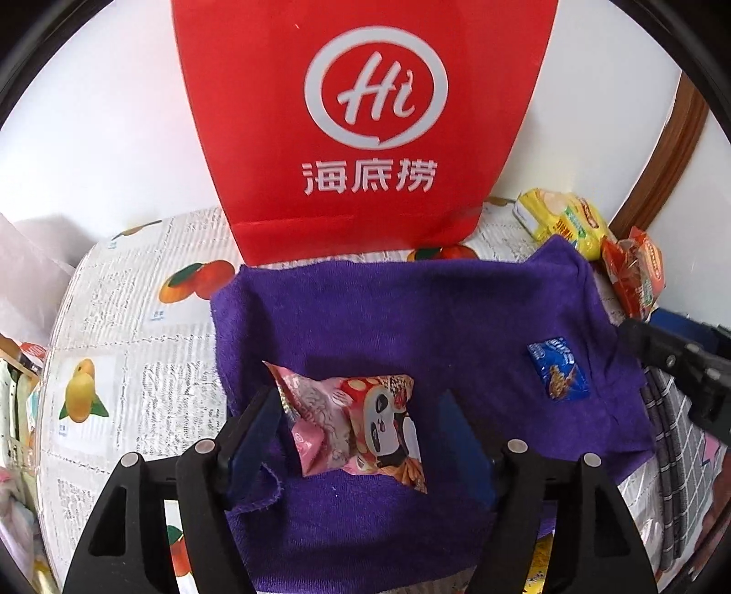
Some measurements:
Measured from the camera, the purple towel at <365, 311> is 8.3 in away.
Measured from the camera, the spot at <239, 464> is 2.6 in away.
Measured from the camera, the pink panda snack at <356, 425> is 5.3 in away.
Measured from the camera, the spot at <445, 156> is 6.6 in away.
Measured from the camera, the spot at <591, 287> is 8.2 in away.
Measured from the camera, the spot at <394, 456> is 5.3 in away.
